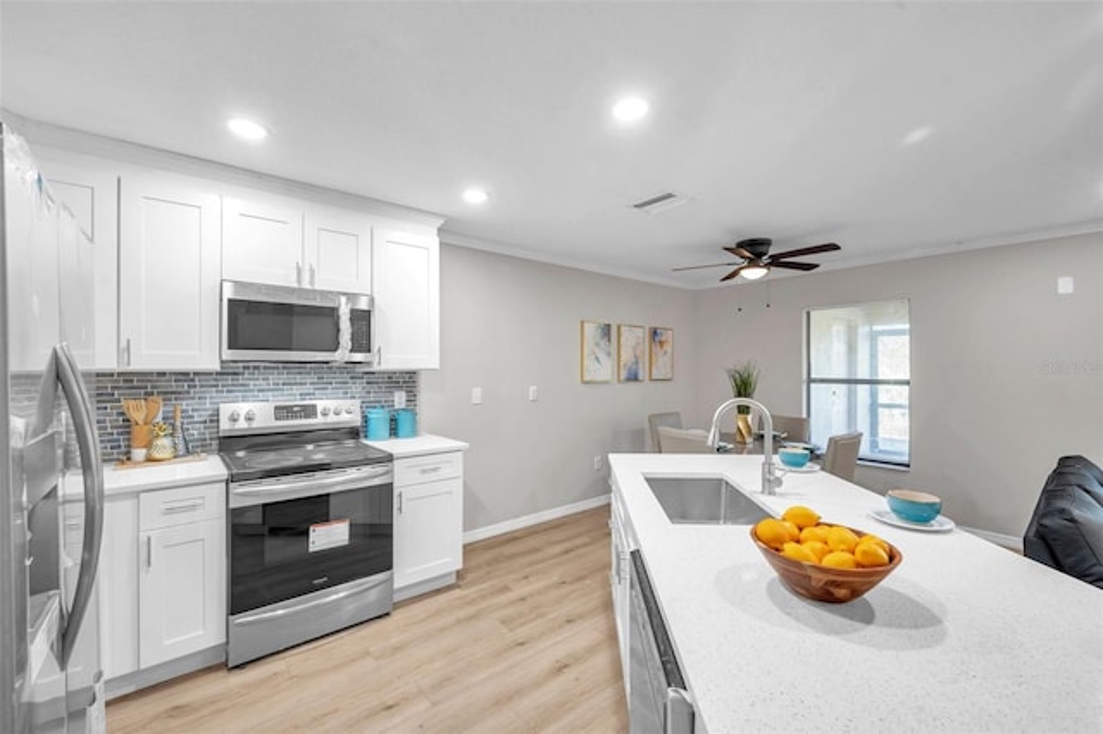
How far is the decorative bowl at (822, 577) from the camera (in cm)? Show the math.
Endpoints: (751, 539), (902, 558)
Actual size ≈ 31.4 cm
Size in the image = sqrt((902 - 751)^2 + (558 - 539)^2) = 152 px
Focal length ≈ 460 px
Depth = focal length * actual size / size in the image = 460 * 31.4 / 152 = 95.0 cm
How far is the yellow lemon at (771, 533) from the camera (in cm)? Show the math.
Endpoints: (755, 537), (794, 537)
Actual size ≈ 9.1 cm
Size in the image = 794 - 755 = 39 px
Depth = focal length * actual size / size in the image = 460 * 9.1 / 39 = 107.3 cm
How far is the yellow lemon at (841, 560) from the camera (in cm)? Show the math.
Endpoints: (820, 563), (857, 565)
Actual size ≈ 7.6 cm
Size in the image = sqrt((857 - 820)^2 + (565 - 563)^2) = 37 px
Depth = focal length * actual size / size in the image = 460 * 7.6 / 37 = 94.5 cm
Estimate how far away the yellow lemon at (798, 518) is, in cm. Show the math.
Endpoints: (780, 517), (820, 517)
Actual size ≈ 10.1 cm
Size in the image = 820 - 780 = 40 px
Depth = focal length * actual size / size in the image = 460 * 10.1 / 40 = 116.2 cm
